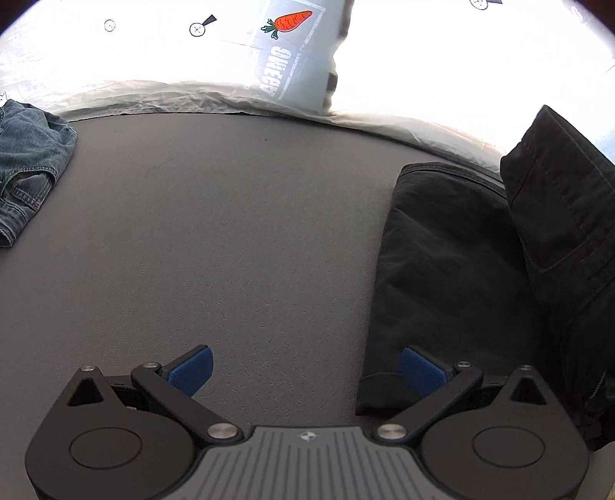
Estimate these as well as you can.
Operator: Tell me the distance from the camera to the grey bench at pixel (231, 231). In millimetres, please. Tell me briefly.
Robot: Depth: 245 mm.
Operator: How far off is the spot at (534, 311) from whoever took this picture (millimetres)? Tell me briefly.
Robot: Close to 219 mm.
Operator: Hey, which is nearer the camera, the spot at (193, 217) or the spot at (252, 165)? Answer in a sentence.
Robot: The spot at (193, 217) is the nearer one.
Operator: Tell me the distance from the viewpoint to the spot at (241, 210). In millimetres, please. Tell me briefly.
Robot: Maybe 262 mm.
Operator: the depth at the spot at (452, 87) (millimetres)? Tell me briefly.
Robot: Roughly 318 mm.
